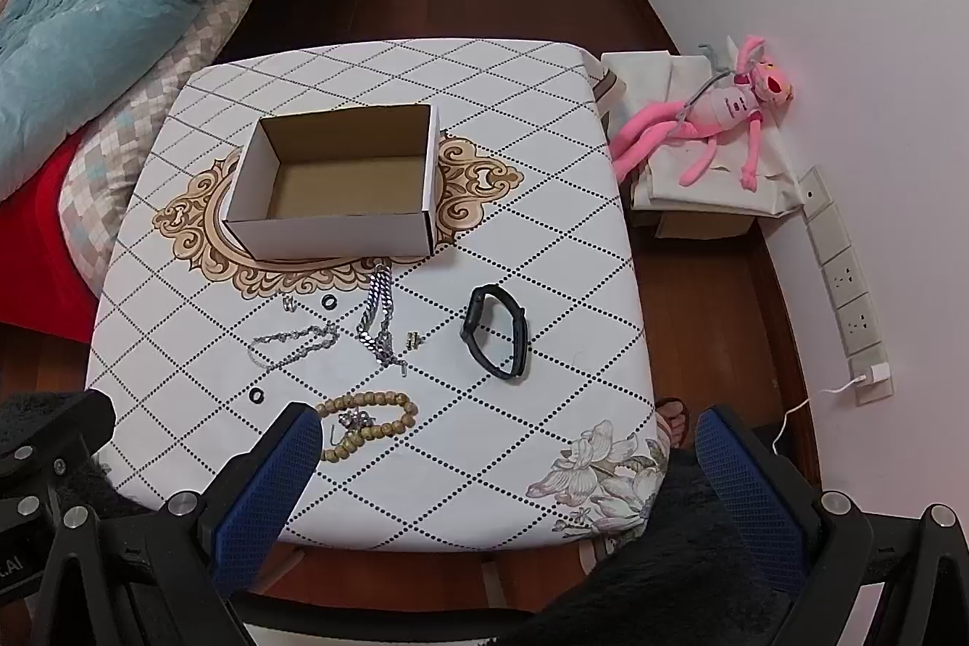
Moving the black smartwatch horizontally to reach the cardboard box seen at 325,183: right or left?
Answer: left
in this photo, which way does the cardboard box seen at 325,183 have to slide to end up at the pink plush toy: right or left?
Answer: right
camera-relative depth of the black smartwatch versus the pink plush toy: farther or closer?
Answer: closer
Picture-wise, does getting the cardboard box seen at 325,183 to the black smartwatch require moving it down or up?
Answer: down
